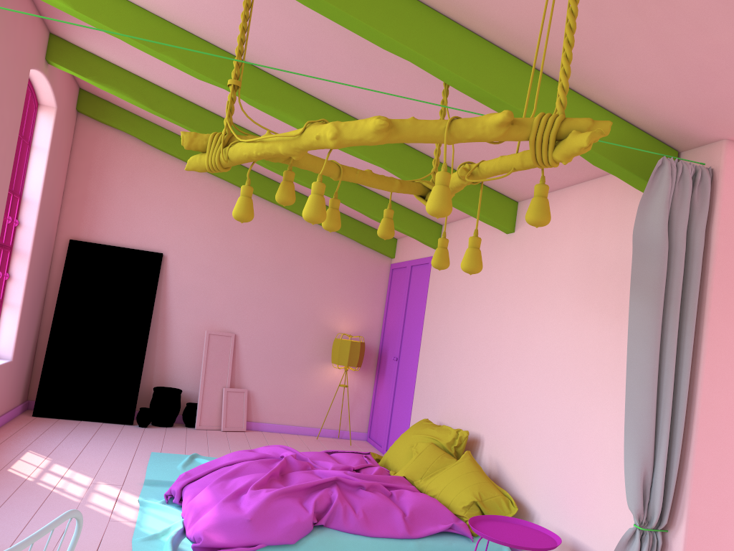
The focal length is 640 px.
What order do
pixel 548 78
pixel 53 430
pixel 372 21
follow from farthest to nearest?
pixel 53 430 → pixel 548 78 → pixel 372 21

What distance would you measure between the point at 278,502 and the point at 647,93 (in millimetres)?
3403

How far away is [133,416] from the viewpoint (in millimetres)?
7915

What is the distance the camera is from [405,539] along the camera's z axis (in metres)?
4.49

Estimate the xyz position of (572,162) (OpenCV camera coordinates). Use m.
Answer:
(1.47, -0.86, 4.55)

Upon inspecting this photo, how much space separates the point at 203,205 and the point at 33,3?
3297 millimetres

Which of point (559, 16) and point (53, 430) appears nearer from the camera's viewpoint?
point (559, 16)

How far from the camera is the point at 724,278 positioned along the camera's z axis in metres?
3.48

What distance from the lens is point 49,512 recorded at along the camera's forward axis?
14.9 feet

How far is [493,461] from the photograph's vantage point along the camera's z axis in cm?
547

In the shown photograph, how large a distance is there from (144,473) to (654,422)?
4.46m

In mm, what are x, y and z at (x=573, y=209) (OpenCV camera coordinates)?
(1584, -564, 4870)

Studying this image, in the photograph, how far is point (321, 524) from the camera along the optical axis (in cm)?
438

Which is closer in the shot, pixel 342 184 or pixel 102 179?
pixel 342 184

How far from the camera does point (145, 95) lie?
263 inches

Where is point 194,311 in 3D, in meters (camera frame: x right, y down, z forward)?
(-2.32, 0.39, 8.56)

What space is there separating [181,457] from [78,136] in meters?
4.42

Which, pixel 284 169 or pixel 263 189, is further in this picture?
pixel 263 189

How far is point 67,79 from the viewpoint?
7438 mm

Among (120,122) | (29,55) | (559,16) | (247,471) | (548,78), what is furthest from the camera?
(120,122)

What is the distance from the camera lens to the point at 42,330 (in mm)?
8061

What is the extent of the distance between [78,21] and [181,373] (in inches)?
176

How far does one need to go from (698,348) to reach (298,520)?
2.70m
